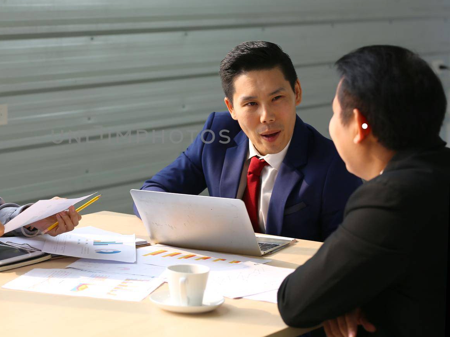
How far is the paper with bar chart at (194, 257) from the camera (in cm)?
321.6
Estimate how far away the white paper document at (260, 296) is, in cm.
293.9
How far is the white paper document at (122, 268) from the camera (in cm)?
312.8
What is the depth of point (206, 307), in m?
2.845
